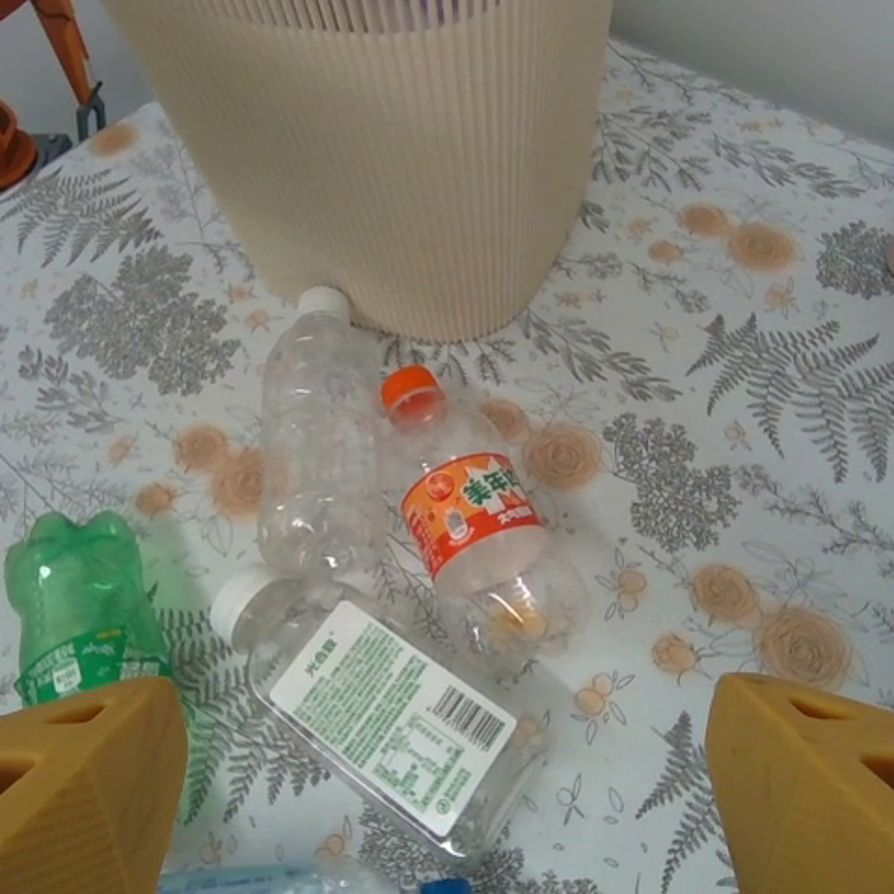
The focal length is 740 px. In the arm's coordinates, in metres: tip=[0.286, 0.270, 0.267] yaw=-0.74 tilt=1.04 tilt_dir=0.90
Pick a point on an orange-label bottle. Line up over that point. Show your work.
Orange-label bottle: at (470, 498)
Spot straight below the gripper: (518, 852)
Gap right in the image ~ -0.010 m
Gap up in the image ~ 0.134 m
Image right, in the arm's axes = (cos(yaw), sin(yaw)) = (cos(-0.74), sin(-0.74)) = (0.738, -0.674)
Image up, in the arm's axes = (-sin(yaw), cos(yaw)) = (0.674, 0.738)
Move = gap right * image right + gap up * image up = -0.010 * (0.738, -0.674) + 0.134 * (0.674, 0.738) = (0.083, 0.106) m
Target = tip + move = (0.286, 0.270) + (0.083, 0.106) = (0.369, 0.376) m
Distance to move = sqrt(0.083**2 + 0.106**2) = 0.135 m
Already lined up (within 0.02 m)? 0.135 >= 0.02, so no
